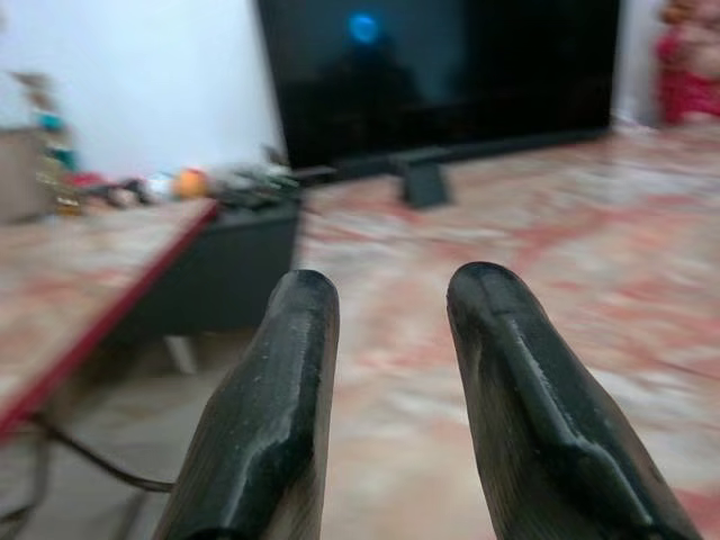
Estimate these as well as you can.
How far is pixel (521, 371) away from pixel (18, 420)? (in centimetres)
47.2
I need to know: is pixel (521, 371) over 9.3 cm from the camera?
Nope.
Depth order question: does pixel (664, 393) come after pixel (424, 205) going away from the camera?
Nope.
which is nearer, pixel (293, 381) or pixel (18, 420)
pixel (293, 381)
